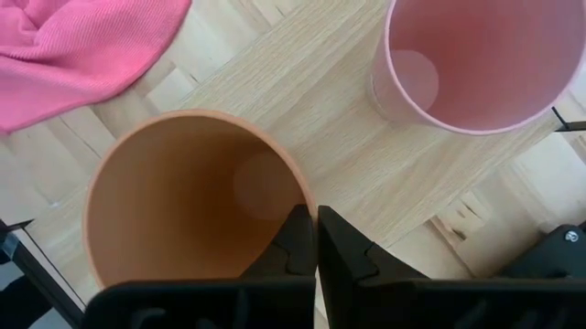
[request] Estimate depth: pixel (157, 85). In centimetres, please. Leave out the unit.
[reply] 28.1
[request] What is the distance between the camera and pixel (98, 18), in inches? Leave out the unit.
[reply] 10.1
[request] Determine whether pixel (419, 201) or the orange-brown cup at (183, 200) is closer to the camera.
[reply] orange-brown cup at (183, 200)
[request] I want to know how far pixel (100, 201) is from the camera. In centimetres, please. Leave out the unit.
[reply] 10.6
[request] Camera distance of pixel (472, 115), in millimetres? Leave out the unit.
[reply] 165
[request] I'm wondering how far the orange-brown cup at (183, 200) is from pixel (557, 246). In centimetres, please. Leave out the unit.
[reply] 30.1
